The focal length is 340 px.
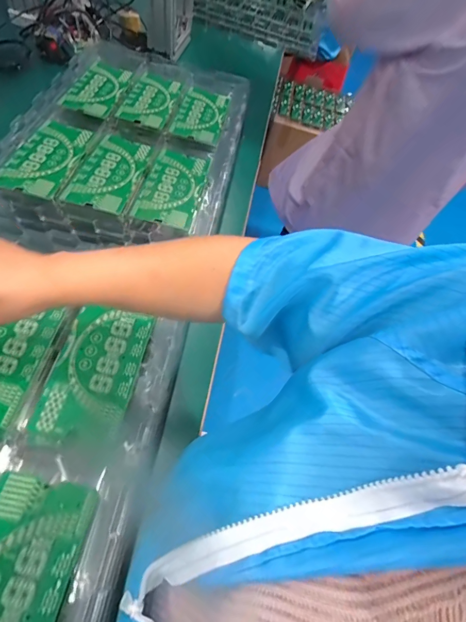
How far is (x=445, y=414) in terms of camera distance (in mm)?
179

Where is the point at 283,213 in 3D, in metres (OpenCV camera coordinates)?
(0.170, -0.331, 1.164)

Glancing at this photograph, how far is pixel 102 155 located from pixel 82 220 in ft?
0.585

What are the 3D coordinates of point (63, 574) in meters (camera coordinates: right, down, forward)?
(-0.179, 0.277, 0.361)

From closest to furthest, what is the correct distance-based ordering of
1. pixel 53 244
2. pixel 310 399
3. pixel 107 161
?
pixel 310 399, pixel 53 244, pixel 107 161

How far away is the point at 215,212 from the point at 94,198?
0.743 ft

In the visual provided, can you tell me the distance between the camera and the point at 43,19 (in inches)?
39.73

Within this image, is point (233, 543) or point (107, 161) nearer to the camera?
point (233, 543)

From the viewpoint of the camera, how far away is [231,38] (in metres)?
1.223

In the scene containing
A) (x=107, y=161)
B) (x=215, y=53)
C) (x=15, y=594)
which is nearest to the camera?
(x=15, y=594)

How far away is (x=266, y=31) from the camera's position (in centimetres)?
122.9

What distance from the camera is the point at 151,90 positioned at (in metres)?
0.840

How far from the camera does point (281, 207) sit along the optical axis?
3.795 ft

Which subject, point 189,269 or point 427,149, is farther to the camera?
point 427,149

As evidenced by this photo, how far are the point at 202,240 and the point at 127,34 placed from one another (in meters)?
1.114

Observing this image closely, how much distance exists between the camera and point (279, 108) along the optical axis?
155.3 centimetres

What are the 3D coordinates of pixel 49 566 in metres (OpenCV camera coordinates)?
(-0.195, 0.271, 0.364)

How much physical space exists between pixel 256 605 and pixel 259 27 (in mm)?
1571

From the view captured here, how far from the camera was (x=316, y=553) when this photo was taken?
16.4 centimetres

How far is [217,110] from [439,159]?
0.664 metres

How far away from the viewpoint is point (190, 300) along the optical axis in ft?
1.017

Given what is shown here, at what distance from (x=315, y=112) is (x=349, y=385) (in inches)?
66.49
